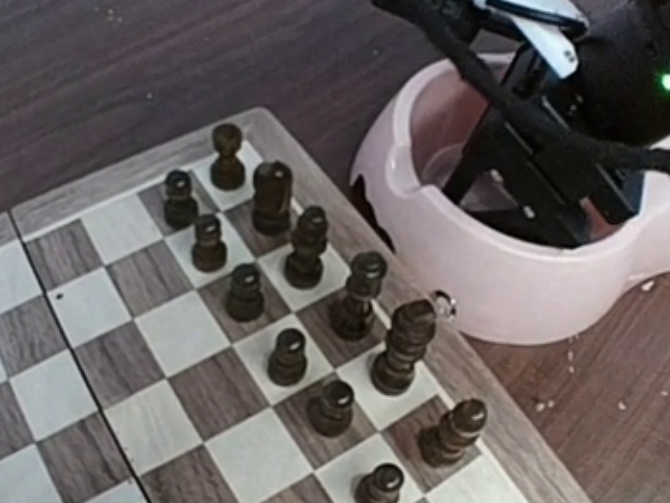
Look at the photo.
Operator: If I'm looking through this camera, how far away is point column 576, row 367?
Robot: 29.5cm
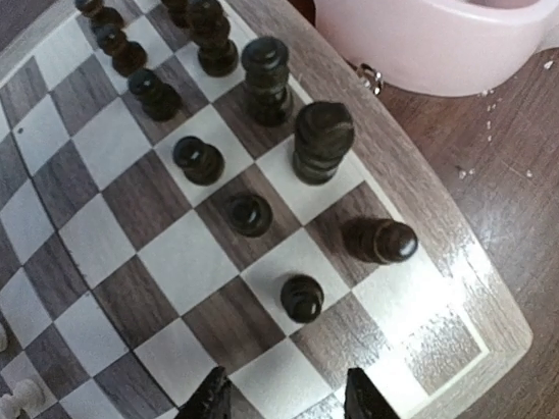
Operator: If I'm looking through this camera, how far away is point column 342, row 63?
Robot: 13.2cm
